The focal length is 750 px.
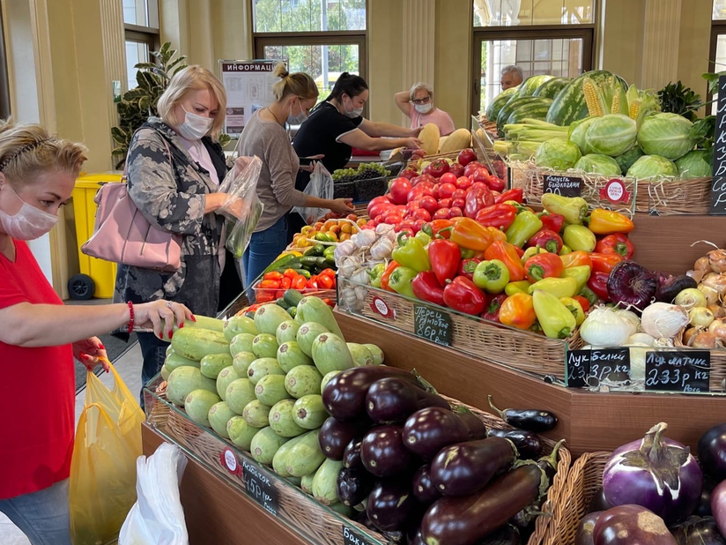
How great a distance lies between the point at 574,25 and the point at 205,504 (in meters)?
8.60

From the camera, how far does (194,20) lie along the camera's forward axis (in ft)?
29.2

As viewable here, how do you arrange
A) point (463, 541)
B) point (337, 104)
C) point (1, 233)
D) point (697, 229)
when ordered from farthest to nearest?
point (337, 104) > point (697, 229) > point (1, 233) > point (463, 541)

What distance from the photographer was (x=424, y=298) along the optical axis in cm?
195

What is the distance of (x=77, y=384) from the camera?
14.5 feet

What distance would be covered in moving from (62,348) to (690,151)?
6.55 feet

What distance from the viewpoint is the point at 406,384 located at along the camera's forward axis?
1.34 meters

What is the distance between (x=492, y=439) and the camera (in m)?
1.20

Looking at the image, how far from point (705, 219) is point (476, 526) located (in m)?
1.43

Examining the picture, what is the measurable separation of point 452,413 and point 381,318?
2.54 feet

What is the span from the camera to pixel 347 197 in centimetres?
495

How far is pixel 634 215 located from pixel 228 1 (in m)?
7.91

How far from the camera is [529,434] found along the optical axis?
1.49m

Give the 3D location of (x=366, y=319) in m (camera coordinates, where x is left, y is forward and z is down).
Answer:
(-0.01, 2.04, 0.13)

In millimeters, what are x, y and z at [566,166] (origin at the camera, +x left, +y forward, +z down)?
(-677, 2495, -354)

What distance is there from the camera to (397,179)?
3.54 metres

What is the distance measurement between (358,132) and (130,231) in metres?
2.67

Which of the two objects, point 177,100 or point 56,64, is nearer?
point 177,100

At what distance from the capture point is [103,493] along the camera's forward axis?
187 cm

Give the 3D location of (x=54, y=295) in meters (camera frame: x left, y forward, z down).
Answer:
(0.85, 2.04, 0.06)

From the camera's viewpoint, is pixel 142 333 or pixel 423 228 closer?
pixel 423 228

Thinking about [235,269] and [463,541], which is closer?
[463,541]

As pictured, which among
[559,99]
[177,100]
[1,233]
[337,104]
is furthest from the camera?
[337,104]
